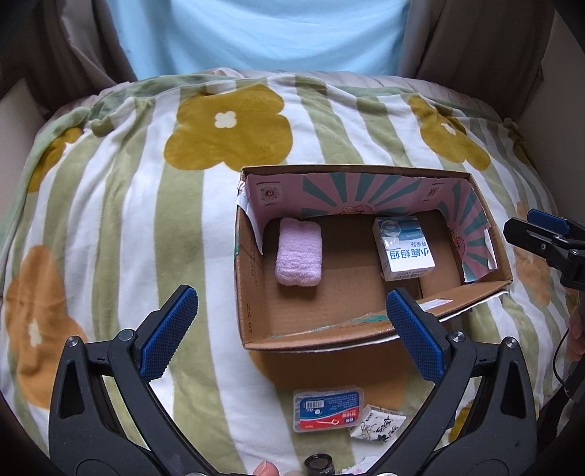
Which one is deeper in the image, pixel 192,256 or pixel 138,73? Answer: pixel 138,73
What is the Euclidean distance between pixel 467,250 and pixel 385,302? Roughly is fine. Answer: 15 cm
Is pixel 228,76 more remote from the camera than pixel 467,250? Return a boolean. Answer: true
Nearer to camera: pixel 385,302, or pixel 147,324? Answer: pixel 147,324
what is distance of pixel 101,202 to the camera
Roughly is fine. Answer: 27 cm
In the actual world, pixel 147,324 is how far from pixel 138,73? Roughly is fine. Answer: 96 cm
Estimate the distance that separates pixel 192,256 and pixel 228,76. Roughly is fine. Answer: 46 cm
